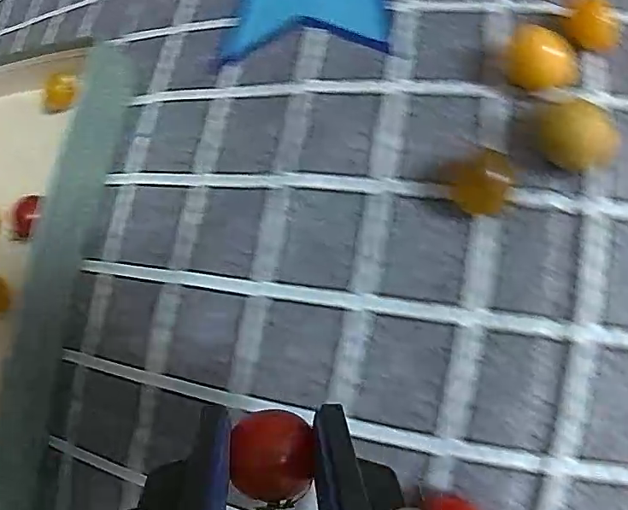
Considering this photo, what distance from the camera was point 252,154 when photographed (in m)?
0.21

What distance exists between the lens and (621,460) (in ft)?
0.45

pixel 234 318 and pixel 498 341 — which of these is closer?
pixel 498 341

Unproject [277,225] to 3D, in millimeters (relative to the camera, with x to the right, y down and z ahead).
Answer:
(-14, -11, 200)

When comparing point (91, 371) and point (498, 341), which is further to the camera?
point (91, 371)

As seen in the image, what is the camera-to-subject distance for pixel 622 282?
15.2 centimetres

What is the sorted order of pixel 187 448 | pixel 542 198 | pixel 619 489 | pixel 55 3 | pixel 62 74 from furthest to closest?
pixel 55 3
pixel 62 74
pixel 187 448
pixel 542 198
pixel 619 489

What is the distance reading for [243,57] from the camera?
0.23 m

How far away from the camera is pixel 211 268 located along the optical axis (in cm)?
20.5

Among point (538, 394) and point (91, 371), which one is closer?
point (538, 394)

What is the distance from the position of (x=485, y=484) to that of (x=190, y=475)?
10.7 centimetres

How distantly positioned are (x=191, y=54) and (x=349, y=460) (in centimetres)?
21.3

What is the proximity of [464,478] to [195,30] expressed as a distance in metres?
0.23

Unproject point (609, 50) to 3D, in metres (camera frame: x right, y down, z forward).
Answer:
(0.115, -0.080, 0.170)

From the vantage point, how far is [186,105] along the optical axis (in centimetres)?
23.2

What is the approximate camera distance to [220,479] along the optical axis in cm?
8.7

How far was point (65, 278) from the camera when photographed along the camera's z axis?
218 mm

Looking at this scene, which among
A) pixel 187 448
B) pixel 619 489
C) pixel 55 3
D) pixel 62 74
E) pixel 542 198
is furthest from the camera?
pixel 55 3

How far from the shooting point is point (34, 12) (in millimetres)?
314

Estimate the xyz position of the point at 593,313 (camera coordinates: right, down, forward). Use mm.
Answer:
(91, 17, 153)

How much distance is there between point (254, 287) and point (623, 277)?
0.13 m

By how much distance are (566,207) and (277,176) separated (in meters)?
0.11

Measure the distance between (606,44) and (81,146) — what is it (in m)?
0.22
